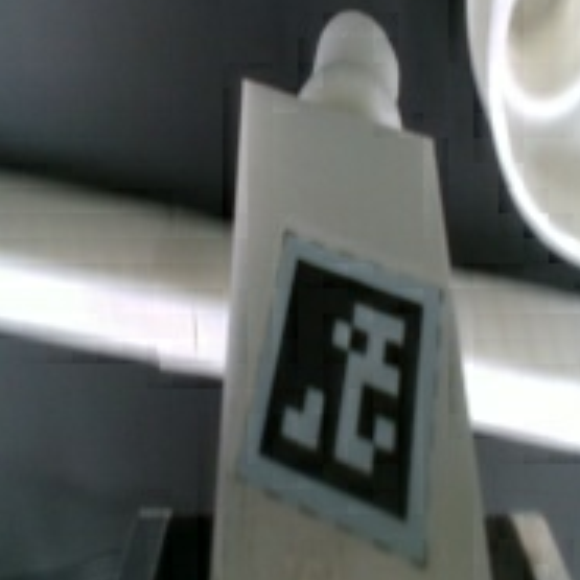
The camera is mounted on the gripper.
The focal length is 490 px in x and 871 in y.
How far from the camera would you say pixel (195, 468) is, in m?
Estimated at 0.268 metres.
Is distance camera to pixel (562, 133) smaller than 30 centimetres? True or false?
true
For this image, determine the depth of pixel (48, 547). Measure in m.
That's 0.306 metres.
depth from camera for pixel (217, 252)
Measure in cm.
Around 20.2 centimetres.
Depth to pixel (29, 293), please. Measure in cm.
About 19.1 centimetres.
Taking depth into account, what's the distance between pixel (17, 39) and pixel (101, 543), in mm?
Roughly 179 millimetres in a straight line.
